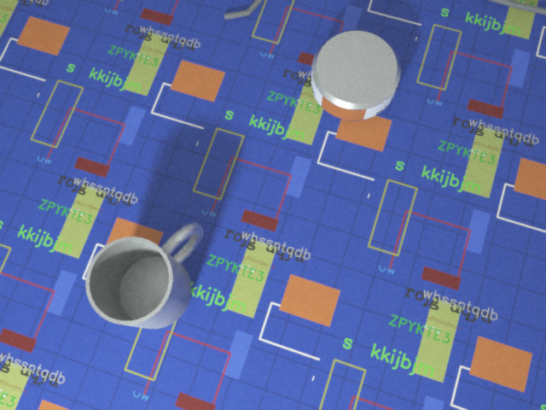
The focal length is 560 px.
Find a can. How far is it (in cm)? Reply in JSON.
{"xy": [355, 74], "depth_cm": 53.3}
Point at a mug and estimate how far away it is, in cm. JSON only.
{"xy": [142, 279], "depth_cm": 52.3}
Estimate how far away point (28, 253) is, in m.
0.538
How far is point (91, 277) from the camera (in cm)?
45.0
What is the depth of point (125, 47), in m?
0.590
